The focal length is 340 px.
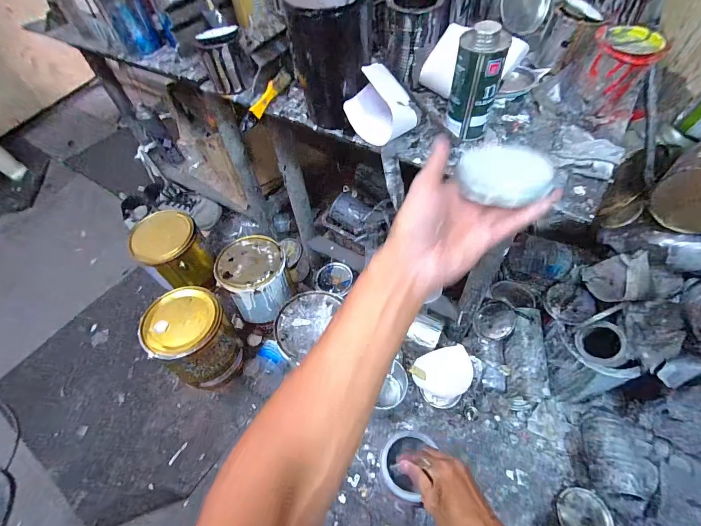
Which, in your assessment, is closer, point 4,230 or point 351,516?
point 351,516

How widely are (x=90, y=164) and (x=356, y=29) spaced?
1.570 metres

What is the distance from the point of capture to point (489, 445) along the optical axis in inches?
28.16

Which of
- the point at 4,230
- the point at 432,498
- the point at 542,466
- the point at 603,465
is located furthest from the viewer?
the point at 4,230

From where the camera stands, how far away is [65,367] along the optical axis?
885 mm

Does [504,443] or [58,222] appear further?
[58,222]

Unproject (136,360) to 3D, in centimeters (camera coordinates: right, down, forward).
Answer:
(-55.5, 25.2, 88.6)

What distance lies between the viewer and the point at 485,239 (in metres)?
0.300

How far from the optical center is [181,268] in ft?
2.795

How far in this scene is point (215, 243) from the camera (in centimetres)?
112.0

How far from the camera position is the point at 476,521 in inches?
15.99

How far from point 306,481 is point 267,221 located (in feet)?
2.537

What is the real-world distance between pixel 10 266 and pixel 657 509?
173.9 cm

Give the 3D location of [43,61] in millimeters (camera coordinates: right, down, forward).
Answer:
(-1338, -876, 1487)

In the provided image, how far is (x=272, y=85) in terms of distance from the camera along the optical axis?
20.61 inches

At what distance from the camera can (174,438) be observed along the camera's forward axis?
2.501ft

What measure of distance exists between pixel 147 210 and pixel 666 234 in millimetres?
1235

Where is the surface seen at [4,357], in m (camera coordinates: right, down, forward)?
(-1.087, 0.296, 1.072)

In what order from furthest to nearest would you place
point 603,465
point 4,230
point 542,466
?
1. point 4,230
2. point 542,466
3. point 603,465

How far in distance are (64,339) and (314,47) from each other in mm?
1022

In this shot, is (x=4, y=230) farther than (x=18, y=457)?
Yes

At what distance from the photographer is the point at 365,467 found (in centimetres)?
70.7

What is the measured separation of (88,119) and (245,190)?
1350mm
